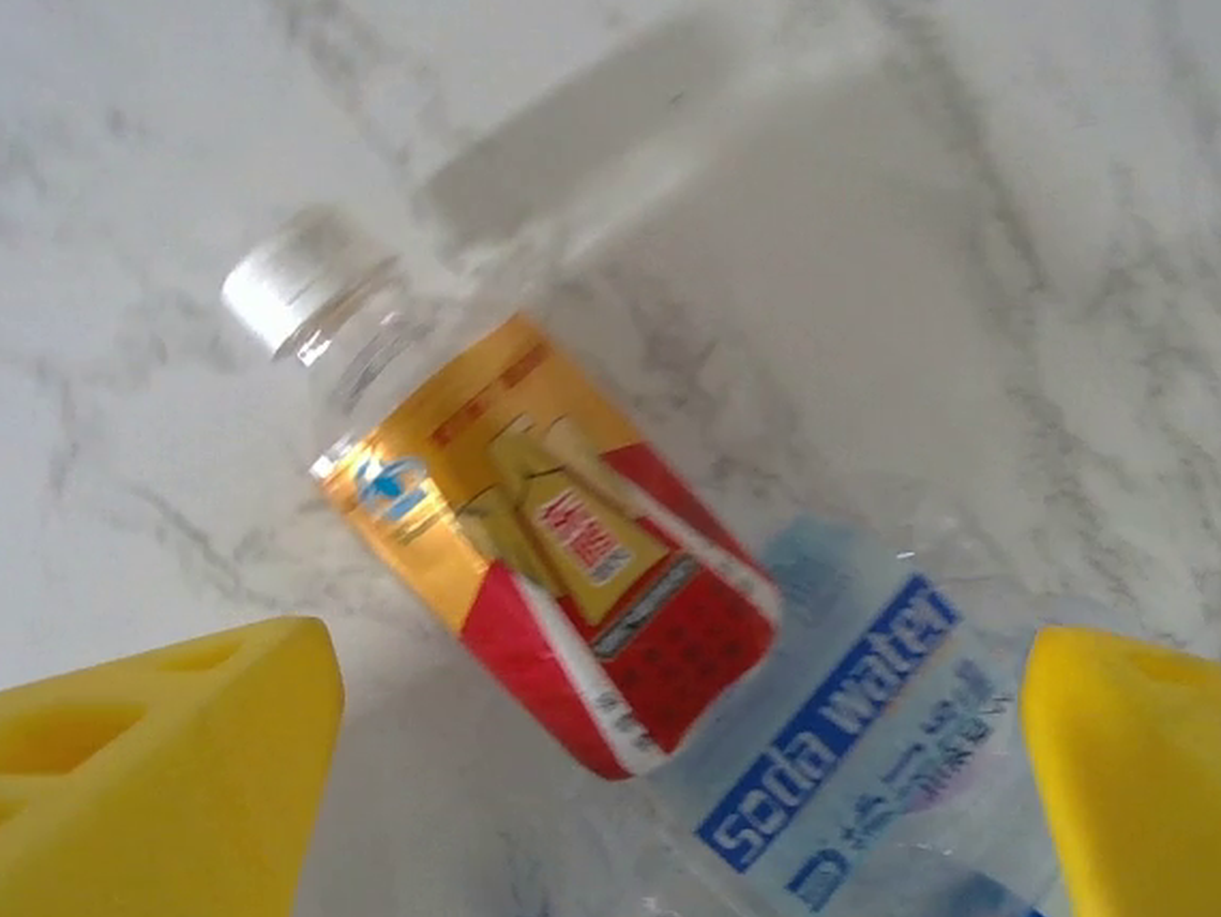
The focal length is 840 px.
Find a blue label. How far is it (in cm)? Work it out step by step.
Location: (911, 628)
Edge pixels: (719, 854), (939, 594)
Apparent size = sqrt((939 - 719)^2 + (854 - 594)^2) = 341 px
Physical size ≈ 7.5 cm
Distance = focal length * physical size / apparent size = 840 * 7.5 / 341 = 18.5 cm
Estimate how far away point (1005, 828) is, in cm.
22.9
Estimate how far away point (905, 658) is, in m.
0.19
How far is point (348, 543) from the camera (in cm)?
20.3
